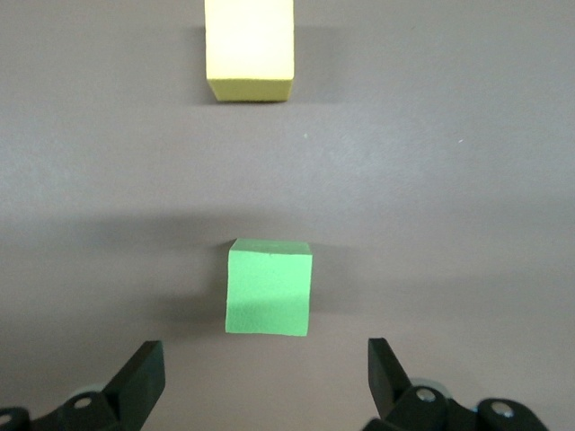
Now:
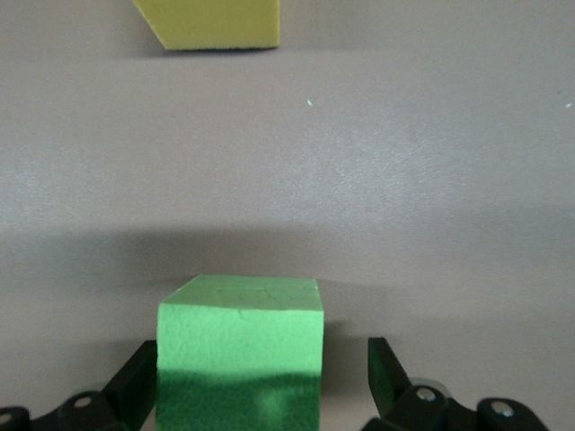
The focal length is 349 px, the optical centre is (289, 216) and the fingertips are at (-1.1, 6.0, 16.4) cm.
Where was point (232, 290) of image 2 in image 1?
[261, 246]
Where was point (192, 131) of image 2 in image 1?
[232, 151]
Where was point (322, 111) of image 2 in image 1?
[313, 141]
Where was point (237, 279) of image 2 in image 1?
[262, 241]
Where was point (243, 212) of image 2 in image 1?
[263, 201]
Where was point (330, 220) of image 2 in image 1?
[316, 207]
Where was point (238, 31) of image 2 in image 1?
[264, 92]
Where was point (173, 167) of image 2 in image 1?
[218, 172]
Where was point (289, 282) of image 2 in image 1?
[292, 243]
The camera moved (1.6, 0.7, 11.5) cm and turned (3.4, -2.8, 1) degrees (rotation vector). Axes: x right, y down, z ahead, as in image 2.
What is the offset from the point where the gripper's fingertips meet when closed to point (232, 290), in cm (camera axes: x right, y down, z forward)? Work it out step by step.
Match in image 1: (261, 246)
Lens distortion: small
Without the rotation = (261, 246) rotated by (-3.4, 2.8, -1) degrees = (279, 267)
Parallax in x = 279 - 232 = 47 px
Pixels from centre = 279 - 289 = -10 px
Depth = (focal length · move right - pixels from centre · move ahead) / parallax = (349 · 1.6 - (-10) · 11.5) / 47 = (558.4 - (-115)) / 47 = 673.4 / 47 = 14.3 cm
Right of the camera = (x - centre x) · depth / focal length = (232 - 289) · 14.3 / 349 = -2.3 cm
Down from the camera = (y - centre y) · depth / focal length = (290 - 216) · 14.3 / 349 = 3.0 cm
Offset = (right, down, depth) - fingertips = (-2.3, 3.0, 14.3) - (-1.1, 6.0, 16.4) = (-1.2, -3.0, -2.1) cm
Between the fingers? no
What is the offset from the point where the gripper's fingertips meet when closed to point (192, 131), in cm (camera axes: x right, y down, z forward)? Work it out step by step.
Match in image 1: (232, 151)
Lens distortion: small
Without the rotation = (232, 151) rotated by (-3.4, 2.8, -1) degrees = (249, 173)
Parallax in x = 249 - 192 = 57 px
Pixels from centre = 249 - 289 = -40 px
Depth = (focal length · move right - pixels from centre · move ahead) / parallax = (349 · 1.6 - (-40) · 11.5) / 57 = (558.4 - (-460)) / 57 = 1018.4 / 57 = 17.9 cm
Right of the camera = (x - centre x) · depth / focal length = (192 - 289) · 17.9 / 349 = -5.0 cm
Down from the camera = (y - centre y) · depth / focal length = (131 - 216) · 17.9 / 349 = -4.4 cm
Offset = (right, down, depth) - fingertips = (-5.0, -4.4, 17.9) - (-1.1, 6.0, 16.4) = (-3.9, -10.4, 1.5) cm
Between the fingers? no
